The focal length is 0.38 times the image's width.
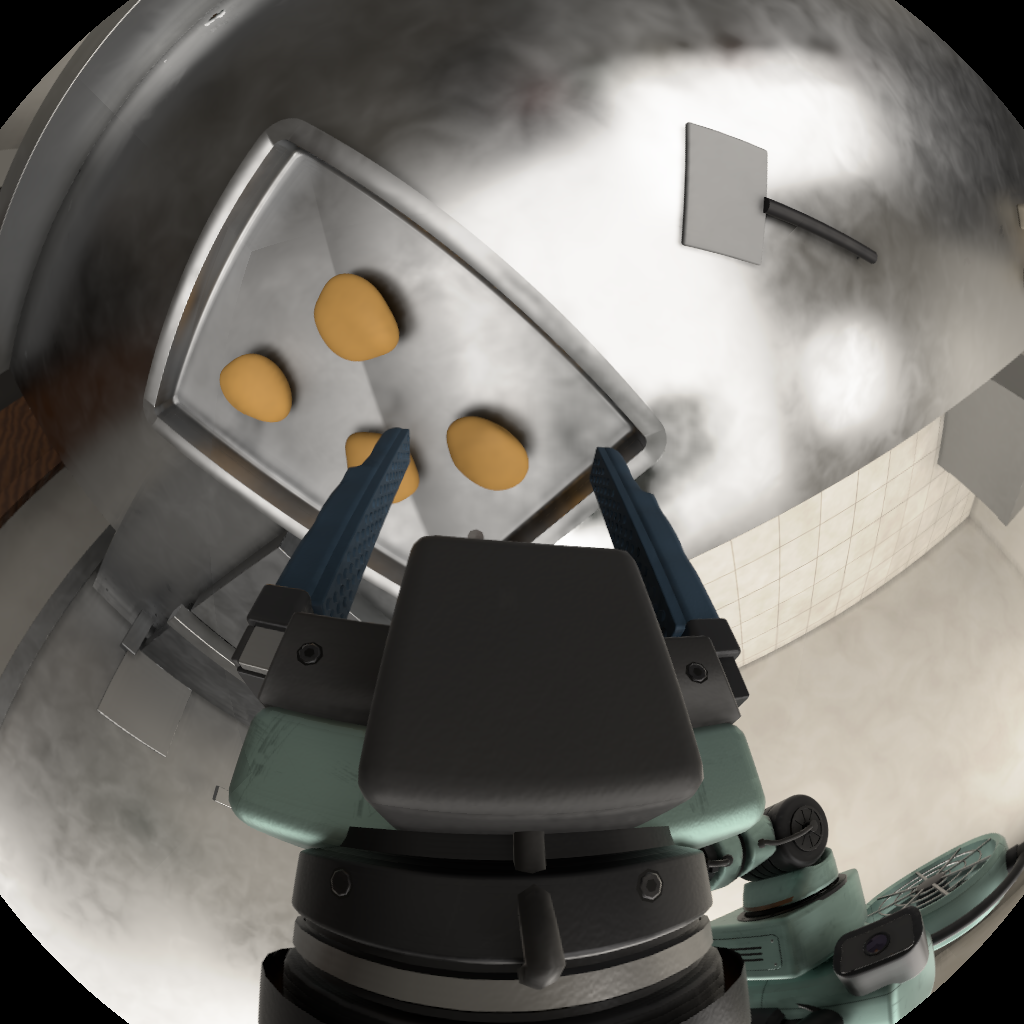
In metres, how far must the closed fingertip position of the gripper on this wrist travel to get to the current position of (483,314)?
0.203

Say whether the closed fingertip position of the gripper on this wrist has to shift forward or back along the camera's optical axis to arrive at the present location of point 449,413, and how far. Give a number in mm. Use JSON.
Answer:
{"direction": "forward", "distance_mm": 193}

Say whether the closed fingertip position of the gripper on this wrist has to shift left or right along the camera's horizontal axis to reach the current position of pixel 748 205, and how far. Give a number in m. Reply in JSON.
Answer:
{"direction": "right", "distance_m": 0.224}

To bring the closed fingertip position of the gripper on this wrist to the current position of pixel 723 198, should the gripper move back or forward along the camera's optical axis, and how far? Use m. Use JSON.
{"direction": "forward", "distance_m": 0.062}

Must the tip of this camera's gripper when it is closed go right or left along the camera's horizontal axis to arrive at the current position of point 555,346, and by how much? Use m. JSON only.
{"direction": "right", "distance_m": 0.043}

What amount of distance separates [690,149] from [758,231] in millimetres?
101

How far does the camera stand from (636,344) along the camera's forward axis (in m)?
0.326

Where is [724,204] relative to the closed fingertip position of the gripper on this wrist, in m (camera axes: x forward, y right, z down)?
(0.065, 0.197, -0.253)

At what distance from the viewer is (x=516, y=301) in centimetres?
26.8

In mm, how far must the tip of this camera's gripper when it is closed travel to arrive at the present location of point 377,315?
198

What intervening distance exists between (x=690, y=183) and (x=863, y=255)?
228 mm

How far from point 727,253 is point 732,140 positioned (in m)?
0.122

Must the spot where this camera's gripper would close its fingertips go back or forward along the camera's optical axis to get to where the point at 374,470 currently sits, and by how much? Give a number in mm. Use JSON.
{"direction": "back", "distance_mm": 42}

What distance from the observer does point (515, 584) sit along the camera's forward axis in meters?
0.045

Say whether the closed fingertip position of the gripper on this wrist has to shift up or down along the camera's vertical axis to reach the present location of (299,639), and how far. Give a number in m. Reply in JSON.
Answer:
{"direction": "down", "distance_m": 0.047}

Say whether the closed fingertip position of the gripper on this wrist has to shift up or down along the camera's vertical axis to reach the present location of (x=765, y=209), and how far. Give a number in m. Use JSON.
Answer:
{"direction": "up", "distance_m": 0.258}

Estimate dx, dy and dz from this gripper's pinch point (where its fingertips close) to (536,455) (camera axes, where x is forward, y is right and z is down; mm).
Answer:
(223, 29, -32)

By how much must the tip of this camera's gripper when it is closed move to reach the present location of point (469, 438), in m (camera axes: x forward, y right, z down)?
(0.178, -0.034, -0.041)

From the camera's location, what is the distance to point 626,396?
316 millimetres

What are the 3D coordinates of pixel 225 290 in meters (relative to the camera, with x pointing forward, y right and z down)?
(0.261, -0.282, -0.218)
